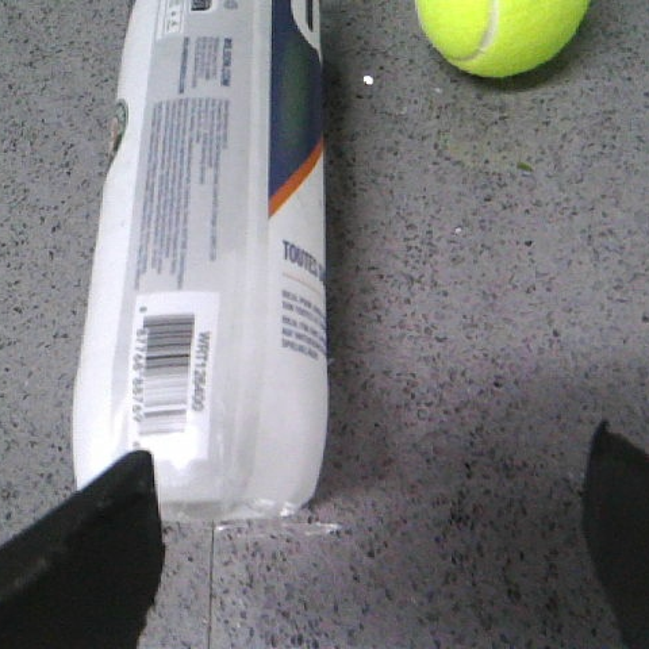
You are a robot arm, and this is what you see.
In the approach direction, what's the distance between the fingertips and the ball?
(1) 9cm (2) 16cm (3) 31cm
2
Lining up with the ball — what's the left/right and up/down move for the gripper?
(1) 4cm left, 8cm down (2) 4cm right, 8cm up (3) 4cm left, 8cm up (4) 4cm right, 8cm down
2
